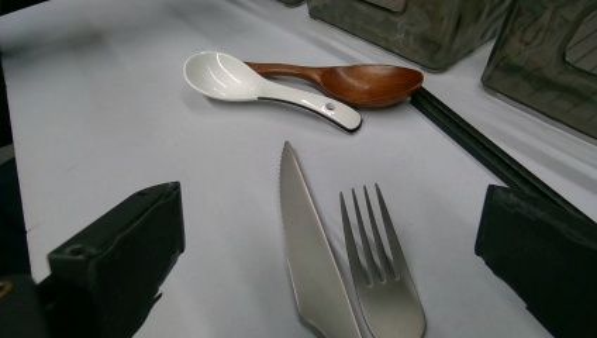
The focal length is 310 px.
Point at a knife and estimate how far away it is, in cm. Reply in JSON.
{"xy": [325, 313], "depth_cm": 12.0}
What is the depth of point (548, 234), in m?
0.07
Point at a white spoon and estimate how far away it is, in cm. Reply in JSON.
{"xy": [218, 73], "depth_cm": 22.4}
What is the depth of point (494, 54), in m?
0.18
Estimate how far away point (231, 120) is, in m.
0.21
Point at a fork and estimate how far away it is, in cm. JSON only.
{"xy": [386, 292], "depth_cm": 12.4}
